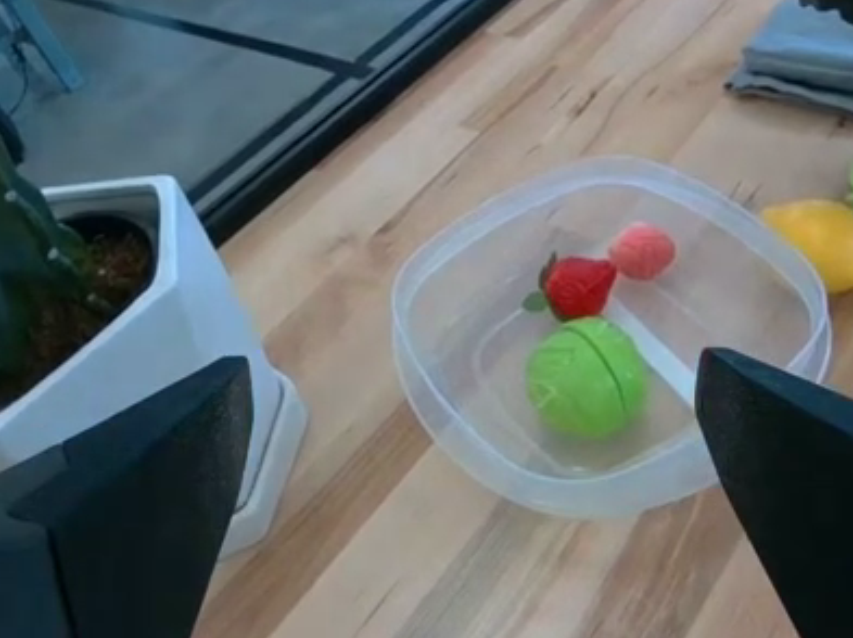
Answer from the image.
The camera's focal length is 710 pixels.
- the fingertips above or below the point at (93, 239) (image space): Below.
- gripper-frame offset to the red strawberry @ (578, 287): Right 7.3cm, down 7.4cm, forward 22.2cm.
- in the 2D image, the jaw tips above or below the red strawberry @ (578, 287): Below.
